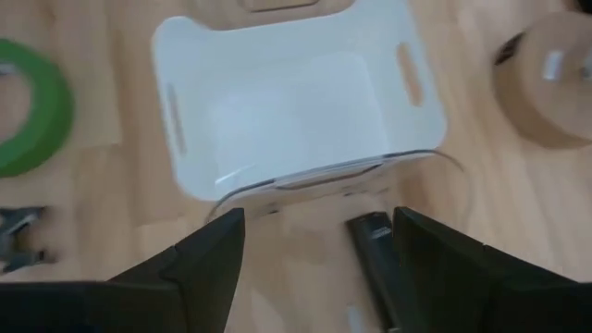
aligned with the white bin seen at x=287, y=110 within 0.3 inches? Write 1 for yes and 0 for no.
0
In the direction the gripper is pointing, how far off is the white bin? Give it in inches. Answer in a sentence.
That'd be 7.7 inches.
